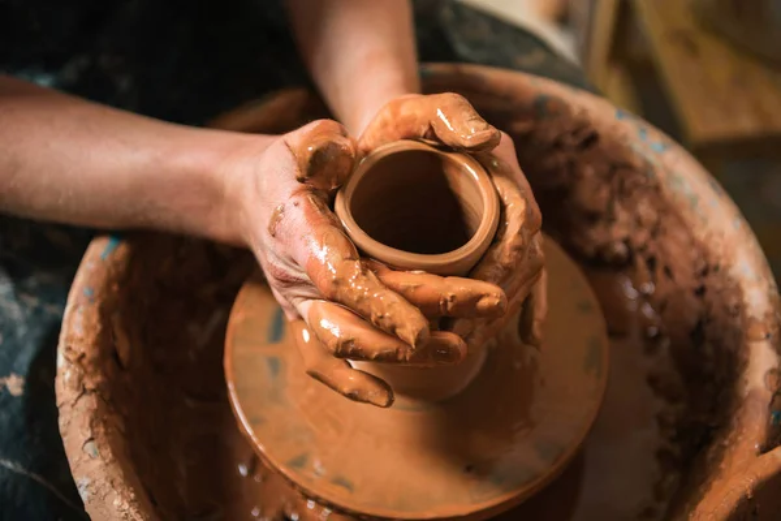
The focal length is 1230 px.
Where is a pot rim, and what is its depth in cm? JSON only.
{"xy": [418, 258], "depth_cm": 56.6}
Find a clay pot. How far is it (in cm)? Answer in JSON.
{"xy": [421, 235], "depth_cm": 65.9}
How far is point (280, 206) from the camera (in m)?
0.594
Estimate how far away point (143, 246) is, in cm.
71.4
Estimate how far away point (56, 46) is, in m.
0.797
